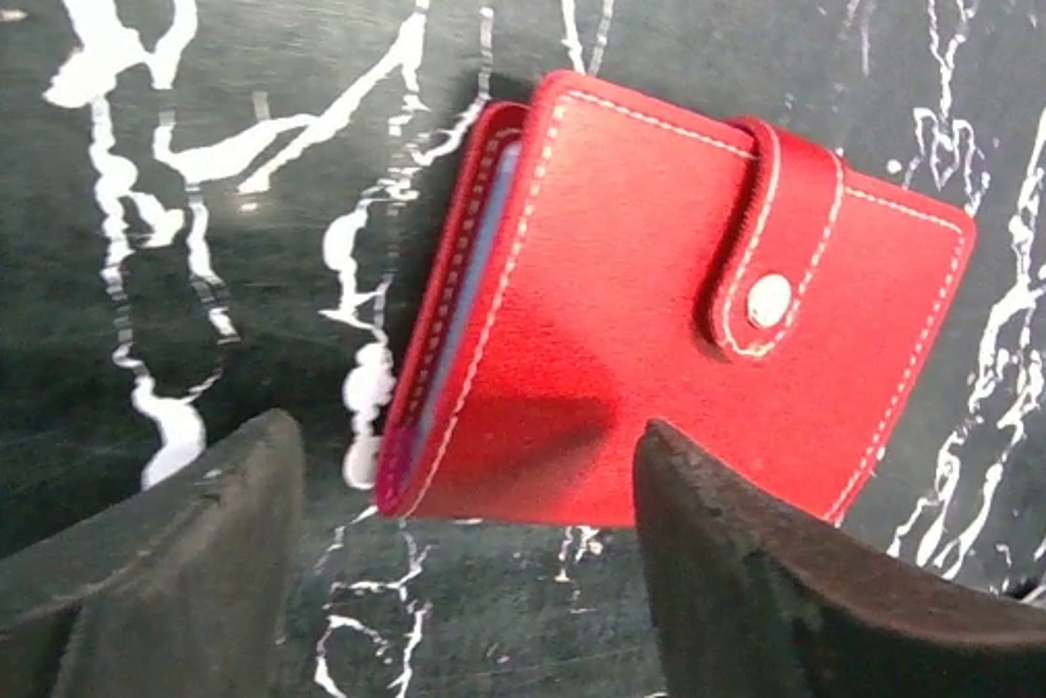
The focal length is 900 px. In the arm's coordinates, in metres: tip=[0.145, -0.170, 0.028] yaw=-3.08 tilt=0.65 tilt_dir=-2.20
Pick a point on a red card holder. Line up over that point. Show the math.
Red card holder: at (696, 280)
Going straight down, the gripper lands at: (462, 435)
Offset right in the picture ≈ 0.041 m
Offset up in the picture ≈ 0.024 m
Picture right, in the arm's axes = (cos(yaw), sin(yaw)) = (cos(-3.08), sin(-3.08)) = (-0.998, -0.062)
Picture up, in the arm's axes = (-sin(yaw), cos(yaw)) = (0.062, -0.998)
Move = offset right · picture right + offset up · picture up = 0.041 · (-0.998, -0.062) + 0.024 · (0.062, -0.998) = (-0.039, -0.026) m
New position = tip + move = (0.145, -0.170) + (-0.039, -0.026) = (0.106, -0.196) m
Length of the move = √((-0.039)² + (-0.026)²) = 0.047 m
Lined up to begin with (within 0.02 m)? 0.047 ≥ 0.02, so no
